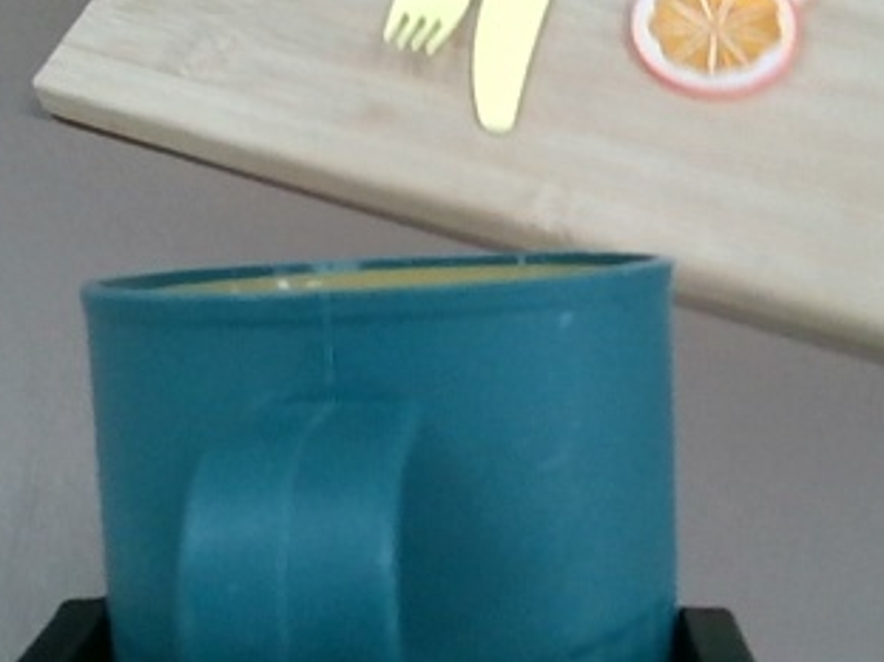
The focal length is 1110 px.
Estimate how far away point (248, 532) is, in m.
0.100
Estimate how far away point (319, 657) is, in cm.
9.8
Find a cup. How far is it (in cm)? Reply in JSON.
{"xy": [385, 475], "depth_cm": 10.3}
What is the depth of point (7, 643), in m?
0.295
